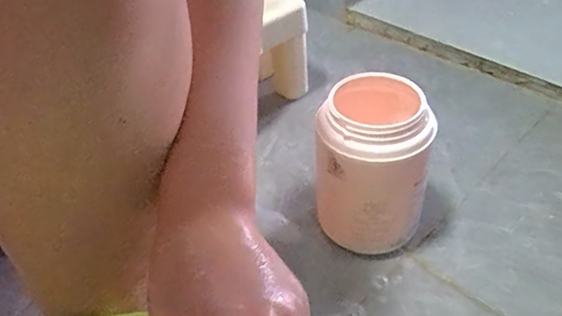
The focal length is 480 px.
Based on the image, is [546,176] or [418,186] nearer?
[418,186]

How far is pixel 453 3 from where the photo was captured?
3.442ft

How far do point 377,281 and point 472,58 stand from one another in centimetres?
47.0

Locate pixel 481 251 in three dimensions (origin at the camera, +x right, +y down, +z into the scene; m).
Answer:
(0.235, 0.110, 0.565)

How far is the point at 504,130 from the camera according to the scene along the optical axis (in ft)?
2.365

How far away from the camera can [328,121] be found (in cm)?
48.3

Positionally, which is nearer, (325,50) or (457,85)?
(457,85)

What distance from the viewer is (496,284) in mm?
534

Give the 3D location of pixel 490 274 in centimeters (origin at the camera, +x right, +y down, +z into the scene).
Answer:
(23.7, 13.2, 54.3)

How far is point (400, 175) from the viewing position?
1.595 feet

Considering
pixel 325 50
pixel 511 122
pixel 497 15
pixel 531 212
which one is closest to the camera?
pixel 531 212

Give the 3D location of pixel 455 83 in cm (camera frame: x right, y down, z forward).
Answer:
(29.4, -12.5, 81.0)

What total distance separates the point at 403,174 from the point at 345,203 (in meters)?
0.072

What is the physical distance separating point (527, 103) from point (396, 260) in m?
0.370

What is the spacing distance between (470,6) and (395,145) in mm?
738

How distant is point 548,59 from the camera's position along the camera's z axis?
102.4 cm

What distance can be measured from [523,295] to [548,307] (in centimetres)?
2.6

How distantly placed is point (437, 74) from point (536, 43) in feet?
1.116

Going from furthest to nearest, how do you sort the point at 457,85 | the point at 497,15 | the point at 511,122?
the point at 497,15 > the point at 457,85 > the point at 511,122

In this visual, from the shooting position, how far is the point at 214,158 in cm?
26.7

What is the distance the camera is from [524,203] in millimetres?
608

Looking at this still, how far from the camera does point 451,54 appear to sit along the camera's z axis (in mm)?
848

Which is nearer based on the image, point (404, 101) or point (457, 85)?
point (404, 101)
